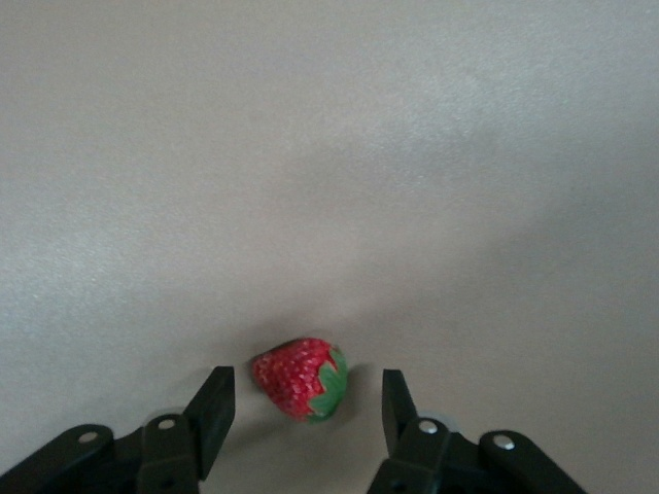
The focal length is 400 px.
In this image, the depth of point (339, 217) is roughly 16.4 cm.
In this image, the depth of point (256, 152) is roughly 15.9 cm.
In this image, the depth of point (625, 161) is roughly 17.4 cm.
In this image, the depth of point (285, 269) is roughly 16.3 cm.
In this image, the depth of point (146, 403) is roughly 16.2 cm.
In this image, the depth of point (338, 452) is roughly 17.1 cm.
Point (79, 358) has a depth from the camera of 15.8 cm.
